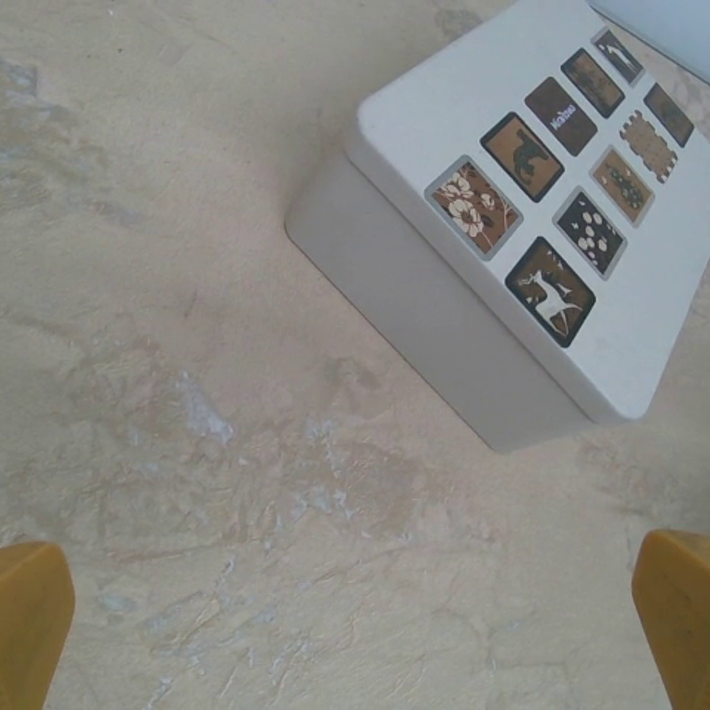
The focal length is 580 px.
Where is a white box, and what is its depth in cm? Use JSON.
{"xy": [540, 222], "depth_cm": 25.7}
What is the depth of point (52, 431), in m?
0.216
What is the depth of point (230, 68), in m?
0.320
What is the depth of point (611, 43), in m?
0.353
